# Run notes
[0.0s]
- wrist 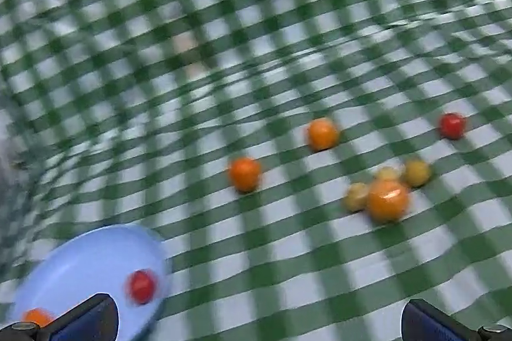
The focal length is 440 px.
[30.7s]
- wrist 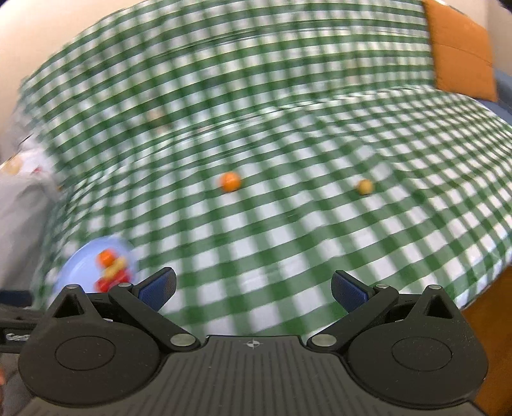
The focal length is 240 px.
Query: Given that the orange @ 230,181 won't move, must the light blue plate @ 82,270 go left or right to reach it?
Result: right
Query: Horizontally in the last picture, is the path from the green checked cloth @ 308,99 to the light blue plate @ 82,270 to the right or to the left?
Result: left
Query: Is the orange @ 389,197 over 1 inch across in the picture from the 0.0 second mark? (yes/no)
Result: yes
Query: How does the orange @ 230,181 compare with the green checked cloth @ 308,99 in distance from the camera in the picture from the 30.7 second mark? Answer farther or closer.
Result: closer
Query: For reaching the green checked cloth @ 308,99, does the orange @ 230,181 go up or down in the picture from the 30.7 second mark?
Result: up
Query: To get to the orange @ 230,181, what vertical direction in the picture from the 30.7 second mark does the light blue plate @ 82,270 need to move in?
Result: up
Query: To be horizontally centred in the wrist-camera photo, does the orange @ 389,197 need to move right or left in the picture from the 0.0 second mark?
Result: left
